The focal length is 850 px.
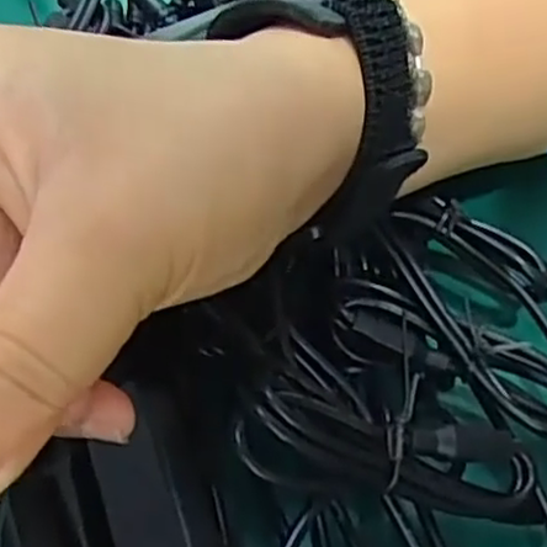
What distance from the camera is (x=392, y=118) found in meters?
0.192

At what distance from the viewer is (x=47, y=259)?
132mm

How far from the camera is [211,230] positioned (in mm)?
143

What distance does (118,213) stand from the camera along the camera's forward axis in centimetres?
13.5

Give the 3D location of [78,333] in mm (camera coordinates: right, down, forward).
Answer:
(-31, 9, 132)

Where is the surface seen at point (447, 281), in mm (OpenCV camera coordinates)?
(58, 2, 287)

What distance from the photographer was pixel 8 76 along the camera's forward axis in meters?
0.138

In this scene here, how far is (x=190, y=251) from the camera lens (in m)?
0.140

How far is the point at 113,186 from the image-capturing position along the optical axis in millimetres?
135

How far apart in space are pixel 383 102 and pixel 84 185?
0.081 metres

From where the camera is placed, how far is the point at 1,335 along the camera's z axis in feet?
0.430

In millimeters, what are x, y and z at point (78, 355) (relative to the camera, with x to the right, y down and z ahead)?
(-31, 13, 133)

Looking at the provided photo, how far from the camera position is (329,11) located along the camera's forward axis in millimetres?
183

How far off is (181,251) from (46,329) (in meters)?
0.025
